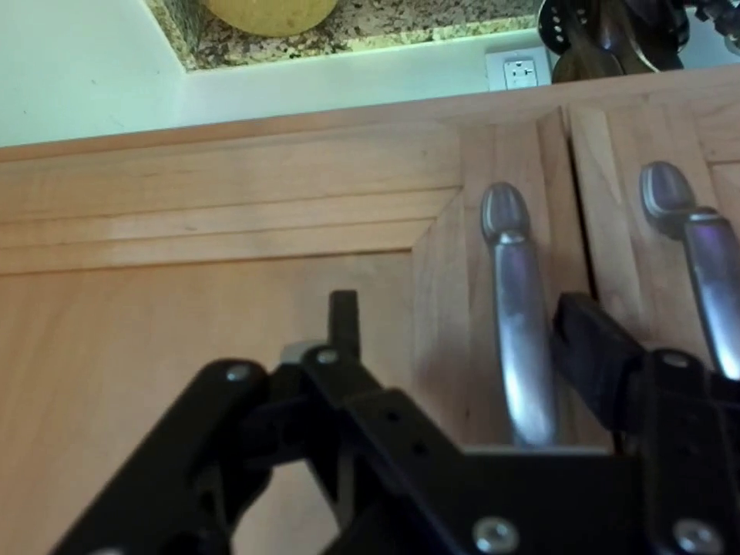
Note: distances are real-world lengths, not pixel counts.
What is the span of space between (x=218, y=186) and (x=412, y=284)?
86 mm

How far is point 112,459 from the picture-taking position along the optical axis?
7.48 inches

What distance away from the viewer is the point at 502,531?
0.228 ft

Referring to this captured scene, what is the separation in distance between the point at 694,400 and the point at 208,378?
91 mm

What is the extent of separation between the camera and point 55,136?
489 millimetres

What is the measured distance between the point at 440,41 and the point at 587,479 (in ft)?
2.231

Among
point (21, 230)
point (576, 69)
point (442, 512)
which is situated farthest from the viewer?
point (576, 69)

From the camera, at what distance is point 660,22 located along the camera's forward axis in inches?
19.28

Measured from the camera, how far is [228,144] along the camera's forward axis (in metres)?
0.231

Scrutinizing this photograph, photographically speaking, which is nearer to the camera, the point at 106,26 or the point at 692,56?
the point at 692,56

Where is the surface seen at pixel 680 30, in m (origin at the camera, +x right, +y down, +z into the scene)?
(0.271, -0.216, 0.501)

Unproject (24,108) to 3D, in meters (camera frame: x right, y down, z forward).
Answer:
(-0.281, -0.138, 0.453)

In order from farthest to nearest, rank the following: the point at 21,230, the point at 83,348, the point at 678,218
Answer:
the point at 21,230, the point at 83,348, the point at 678,218

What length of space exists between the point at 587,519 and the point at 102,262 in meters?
0.202

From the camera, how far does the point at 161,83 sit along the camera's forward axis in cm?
68.1

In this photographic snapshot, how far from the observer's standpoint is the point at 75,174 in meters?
0.236

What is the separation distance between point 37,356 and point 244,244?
0.090 metres

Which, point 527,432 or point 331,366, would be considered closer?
point 331,366

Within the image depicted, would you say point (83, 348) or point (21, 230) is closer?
point (83, 348)

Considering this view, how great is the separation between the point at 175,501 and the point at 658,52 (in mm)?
532

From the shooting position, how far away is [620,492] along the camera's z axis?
0.087 metres

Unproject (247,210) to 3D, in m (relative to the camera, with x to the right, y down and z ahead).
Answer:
(-0.047, -0.026, 0.215)

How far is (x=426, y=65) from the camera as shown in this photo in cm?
67.8
